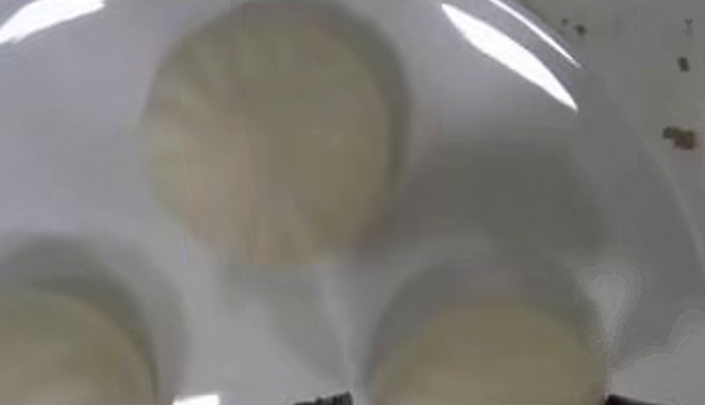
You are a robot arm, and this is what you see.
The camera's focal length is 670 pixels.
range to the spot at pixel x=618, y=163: 233 mm
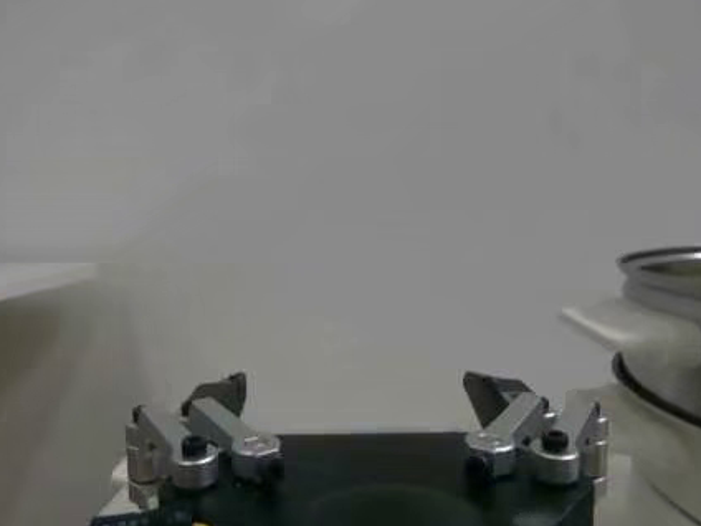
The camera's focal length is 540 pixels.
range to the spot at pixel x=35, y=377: 666 mm
